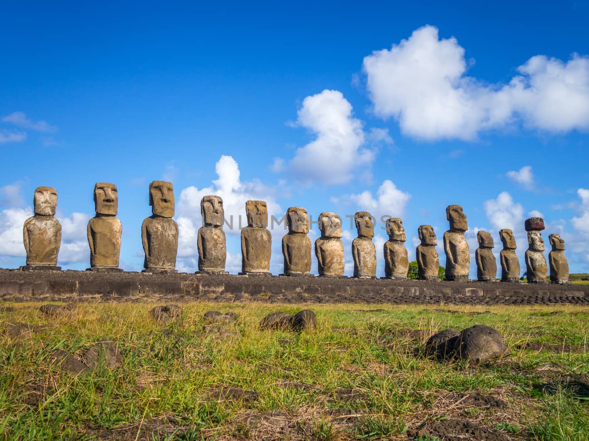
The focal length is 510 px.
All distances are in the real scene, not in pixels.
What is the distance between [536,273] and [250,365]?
23856mm

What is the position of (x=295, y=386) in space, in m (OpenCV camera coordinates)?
(0.01, 1.27, 3.90)

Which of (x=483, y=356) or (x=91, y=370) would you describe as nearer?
(x=91, y=370)

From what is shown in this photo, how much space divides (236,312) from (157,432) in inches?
197

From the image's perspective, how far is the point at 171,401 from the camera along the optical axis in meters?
3.35

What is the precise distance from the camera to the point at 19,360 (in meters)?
3.91

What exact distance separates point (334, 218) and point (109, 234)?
8.35m

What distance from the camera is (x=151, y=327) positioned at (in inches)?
225

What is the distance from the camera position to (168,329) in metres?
5.70

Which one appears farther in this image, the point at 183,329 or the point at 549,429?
the point at 183,329

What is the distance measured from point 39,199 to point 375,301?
10.4 meters

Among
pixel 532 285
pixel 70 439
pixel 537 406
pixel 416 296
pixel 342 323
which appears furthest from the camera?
pixel 532 285

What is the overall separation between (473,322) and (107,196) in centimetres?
1188

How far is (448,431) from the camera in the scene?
2.96m

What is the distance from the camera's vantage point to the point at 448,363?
179 inches

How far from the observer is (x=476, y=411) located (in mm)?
3306

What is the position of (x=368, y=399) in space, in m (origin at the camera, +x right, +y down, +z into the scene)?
(0.51, 1.24, 3.53)

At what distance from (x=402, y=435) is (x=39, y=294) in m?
11.0

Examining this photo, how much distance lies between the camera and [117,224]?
52.5 feet

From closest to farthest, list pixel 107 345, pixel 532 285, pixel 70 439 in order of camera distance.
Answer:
pixel 70 439 < pixel 107 345 < pixel 532 285

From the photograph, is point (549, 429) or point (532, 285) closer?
point (549, 429)

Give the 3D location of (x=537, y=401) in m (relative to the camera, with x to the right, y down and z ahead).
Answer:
(1.68, 1.26, 3.53)

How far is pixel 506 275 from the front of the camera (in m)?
24.2
